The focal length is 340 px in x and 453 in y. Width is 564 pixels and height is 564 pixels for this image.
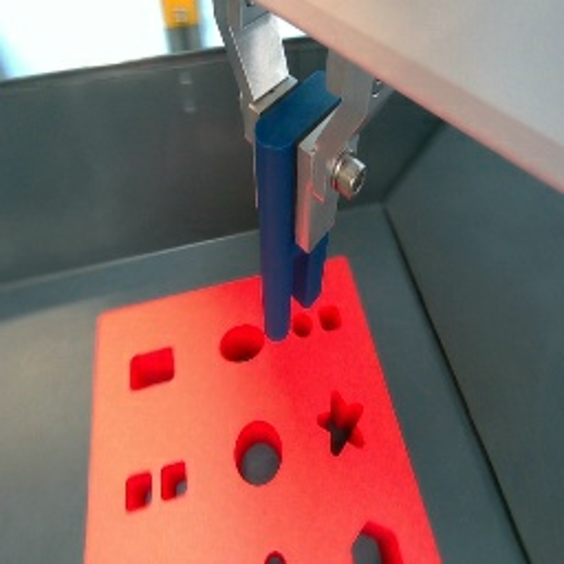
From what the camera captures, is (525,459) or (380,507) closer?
(380,507)

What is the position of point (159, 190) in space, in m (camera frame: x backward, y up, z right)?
(-0.355, 0.071, -0.120)

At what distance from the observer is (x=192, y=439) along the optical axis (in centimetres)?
25.7

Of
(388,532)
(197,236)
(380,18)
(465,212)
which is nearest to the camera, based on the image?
(380,18)

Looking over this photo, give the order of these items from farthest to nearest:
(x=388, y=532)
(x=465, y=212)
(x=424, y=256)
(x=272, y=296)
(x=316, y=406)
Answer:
1. (x=424, y=256)
2. (x=465, y=212)
3. (x=316, y=406)
4. (x=388, y=532)
5. (x=272, y=296)

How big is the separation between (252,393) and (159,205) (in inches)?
7.38

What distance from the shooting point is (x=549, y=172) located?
62 mm

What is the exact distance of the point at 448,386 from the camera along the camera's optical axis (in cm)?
32.9

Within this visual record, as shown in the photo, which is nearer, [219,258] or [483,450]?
[483,450]

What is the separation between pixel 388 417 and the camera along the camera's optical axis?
0.266m

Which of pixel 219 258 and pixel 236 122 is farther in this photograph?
pixel 219 258

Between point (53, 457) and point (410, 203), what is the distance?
406mm

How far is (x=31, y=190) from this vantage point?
1.054ft

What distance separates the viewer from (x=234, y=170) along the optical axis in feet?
1.194

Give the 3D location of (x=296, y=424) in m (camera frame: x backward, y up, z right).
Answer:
(-0.263, -0.082, 0.016)

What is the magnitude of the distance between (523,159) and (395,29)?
0.031 m

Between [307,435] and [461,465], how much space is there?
5.85 inches

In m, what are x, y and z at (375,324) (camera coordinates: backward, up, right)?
(-0.356, -0.034, 0.104)

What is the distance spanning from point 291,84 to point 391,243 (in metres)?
0.301

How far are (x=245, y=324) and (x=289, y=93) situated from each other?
0.192 metres

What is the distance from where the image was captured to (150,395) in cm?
27.0

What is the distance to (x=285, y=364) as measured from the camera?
28.4 cm

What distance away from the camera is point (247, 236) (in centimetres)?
40.2
